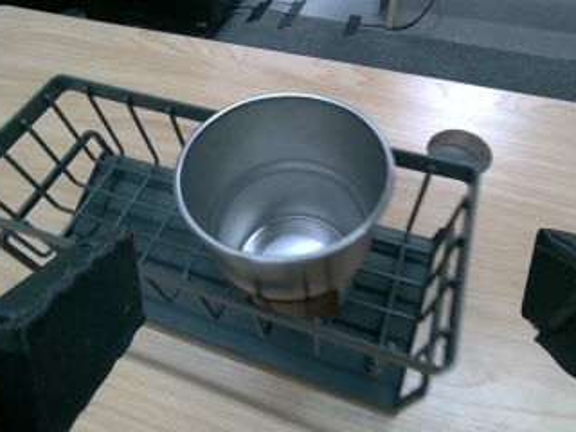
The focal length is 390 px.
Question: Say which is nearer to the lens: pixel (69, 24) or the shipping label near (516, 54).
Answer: not found

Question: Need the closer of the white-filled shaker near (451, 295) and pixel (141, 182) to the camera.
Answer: no white-filled shaker in view

Question: Find a shiny steel cup. Give the pixel, then the depth in m.
Answer: (287, 193), 0.20 meters

